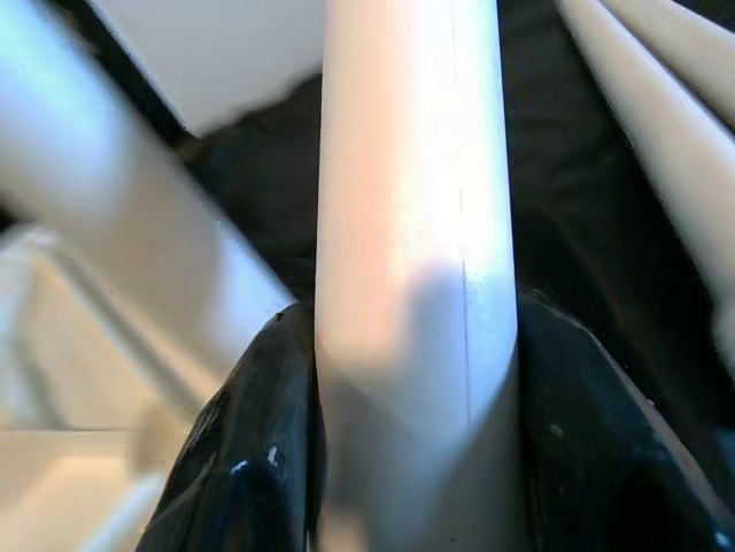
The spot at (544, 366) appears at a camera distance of 6.4 centimeters.
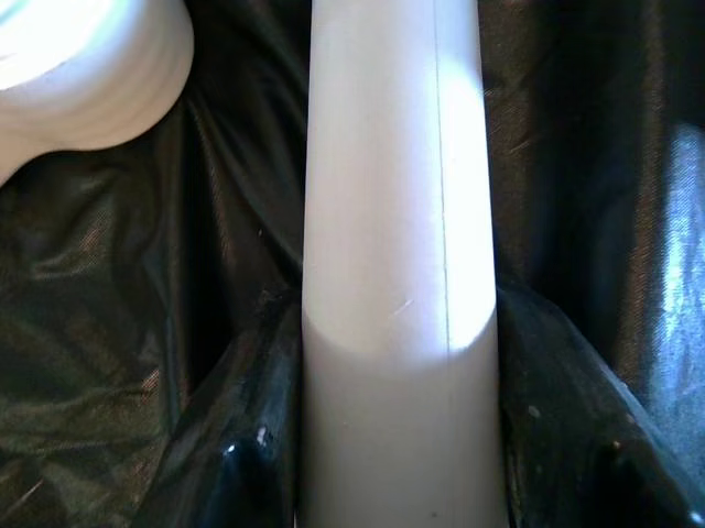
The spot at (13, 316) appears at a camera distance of 11.1 centimeters.
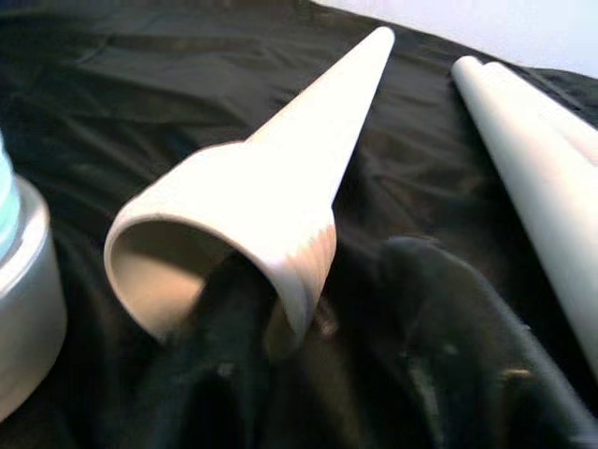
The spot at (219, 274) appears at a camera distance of 7.6 centimeters.
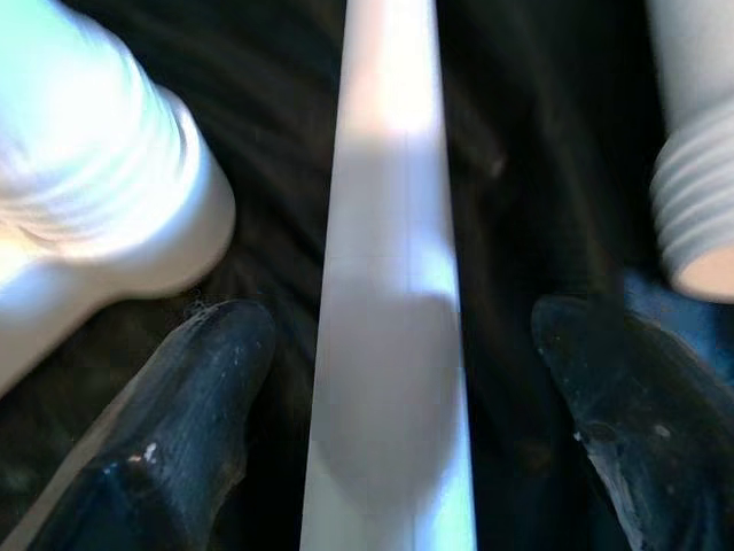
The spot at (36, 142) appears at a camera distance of 7.6 centimeters.
